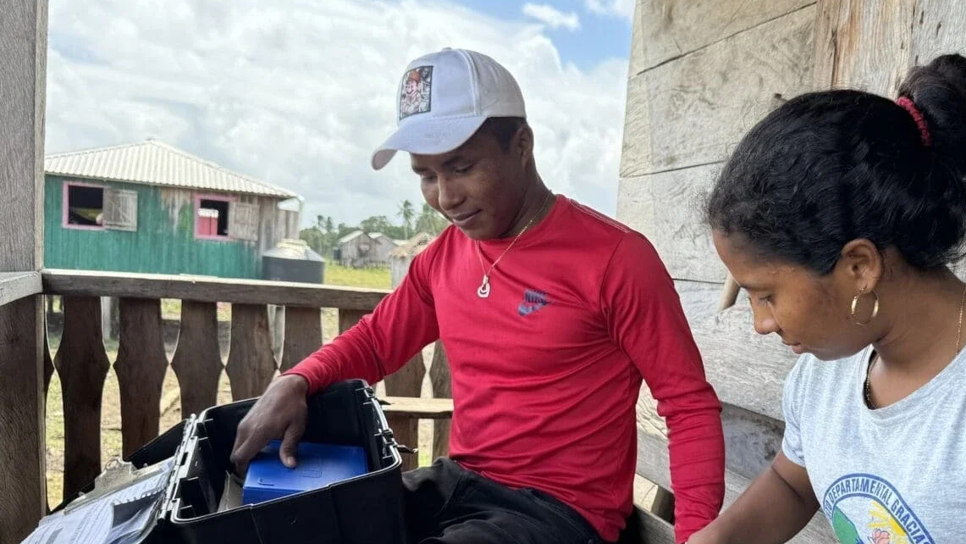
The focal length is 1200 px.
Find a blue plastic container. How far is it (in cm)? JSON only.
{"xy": [304, 473], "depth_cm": 156.1}
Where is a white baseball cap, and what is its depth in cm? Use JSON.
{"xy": [449, 102], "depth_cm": 166.6}
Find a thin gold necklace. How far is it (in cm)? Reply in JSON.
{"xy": [874, 353], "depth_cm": 128.5}
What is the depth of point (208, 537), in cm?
129.6
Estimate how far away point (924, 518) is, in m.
1.167
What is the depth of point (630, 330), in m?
1.700
